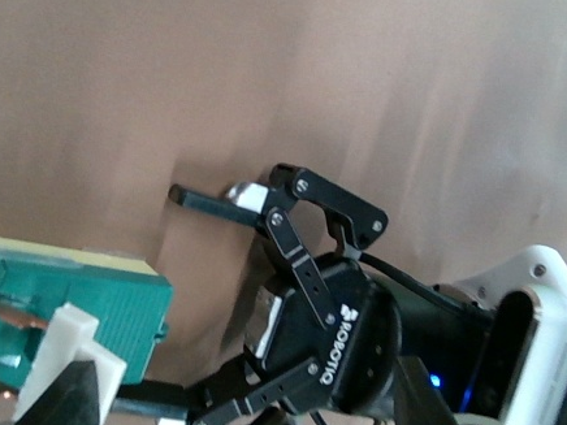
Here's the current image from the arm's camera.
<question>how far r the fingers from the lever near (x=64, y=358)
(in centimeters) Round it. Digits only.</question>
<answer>6</answer>
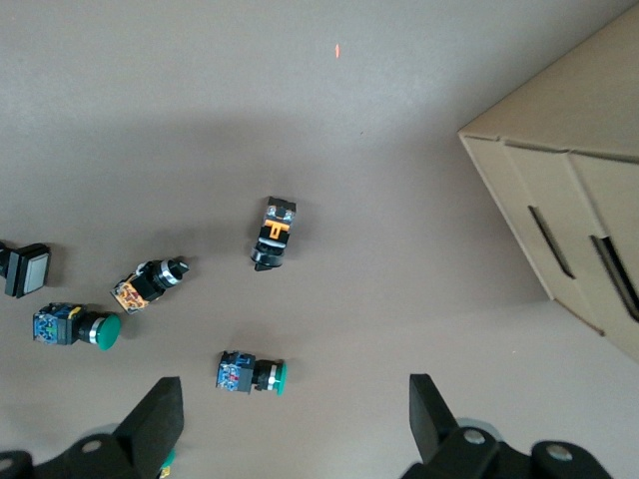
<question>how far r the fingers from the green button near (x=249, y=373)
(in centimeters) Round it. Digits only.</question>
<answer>30</answer>
